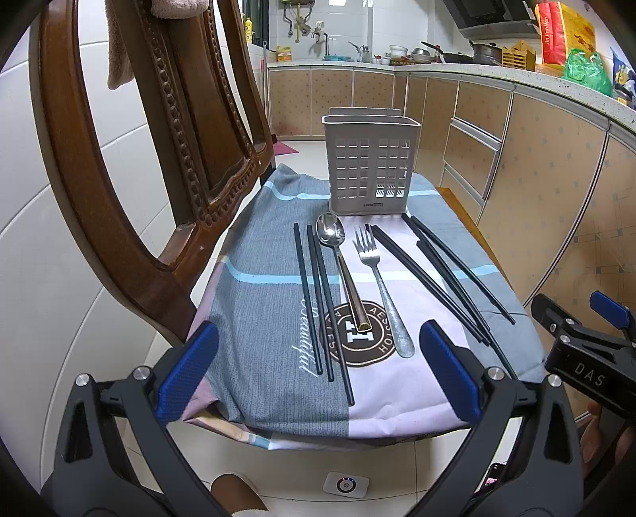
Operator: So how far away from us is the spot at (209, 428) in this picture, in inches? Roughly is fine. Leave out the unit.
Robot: 6
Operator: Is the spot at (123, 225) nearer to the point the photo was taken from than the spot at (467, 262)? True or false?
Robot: true
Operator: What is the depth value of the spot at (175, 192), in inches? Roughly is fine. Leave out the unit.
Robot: 8
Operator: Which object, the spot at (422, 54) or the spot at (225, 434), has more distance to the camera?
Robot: spot at (422, 54)
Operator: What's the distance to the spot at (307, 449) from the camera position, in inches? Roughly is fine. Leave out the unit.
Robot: 7
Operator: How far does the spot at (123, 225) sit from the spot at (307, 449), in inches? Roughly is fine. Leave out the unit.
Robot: 10
